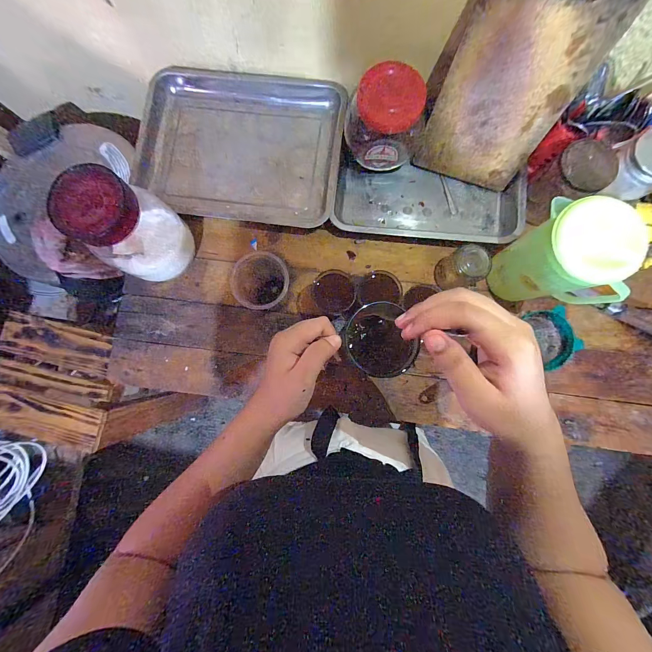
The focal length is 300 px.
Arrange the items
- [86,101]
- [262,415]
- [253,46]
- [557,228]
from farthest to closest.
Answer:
[86,101]
[253,46]
[557,228]
[262,415]

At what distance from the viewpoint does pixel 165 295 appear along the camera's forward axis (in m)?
0.585

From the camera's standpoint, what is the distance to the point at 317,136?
59.9 cm

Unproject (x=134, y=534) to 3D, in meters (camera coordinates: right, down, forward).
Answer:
(-0.190, 0.207, 0.302)

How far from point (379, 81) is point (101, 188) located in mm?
425

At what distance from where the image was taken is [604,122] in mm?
456

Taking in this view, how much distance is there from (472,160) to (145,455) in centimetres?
105.3

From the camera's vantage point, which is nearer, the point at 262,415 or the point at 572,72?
the point at 262,415

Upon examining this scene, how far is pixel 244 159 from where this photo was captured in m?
0.613

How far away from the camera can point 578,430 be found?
1.759 ft

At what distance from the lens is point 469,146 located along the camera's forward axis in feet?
1.747

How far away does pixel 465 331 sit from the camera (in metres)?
0.194

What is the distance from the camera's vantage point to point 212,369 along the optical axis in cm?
56.5

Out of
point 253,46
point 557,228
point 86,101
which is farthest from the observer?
point 86,101

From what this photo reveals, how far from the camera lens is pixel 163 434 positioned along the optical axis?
88.1 centimetres

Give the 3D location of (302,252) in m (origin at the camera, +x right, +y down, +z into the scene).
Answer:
(-0.046, -0.144, 0.595)

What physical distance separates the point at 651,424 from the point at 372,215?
2.055ft

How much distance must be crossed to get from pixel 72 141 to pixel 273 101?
45.1 cm

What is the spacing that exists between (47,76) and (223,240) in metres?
0.624

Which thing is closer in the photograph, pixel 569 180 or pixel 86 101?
pixel 569 180

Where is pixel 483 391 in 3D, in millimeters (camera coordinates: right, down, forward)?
(103, 43, 200)

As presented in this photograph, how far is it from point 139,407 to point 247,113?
0.754 metres

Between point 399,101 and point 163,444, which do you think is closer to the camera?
point 399,101
